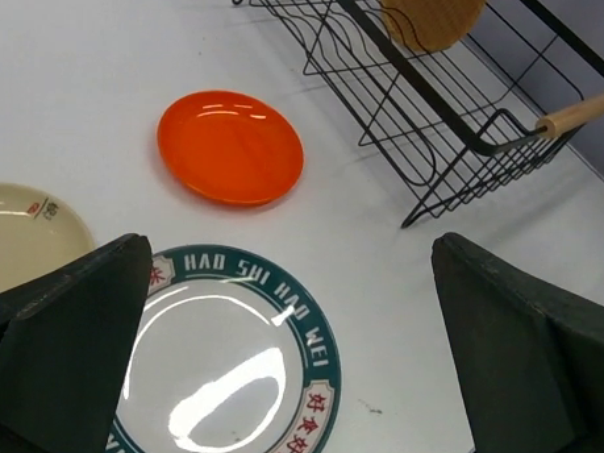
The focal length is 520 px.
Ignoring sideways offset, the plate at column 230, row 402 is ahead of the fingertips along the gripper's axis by 0.034 m.
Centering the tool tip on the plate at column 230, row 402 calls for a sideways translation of 0.055 m to the left.
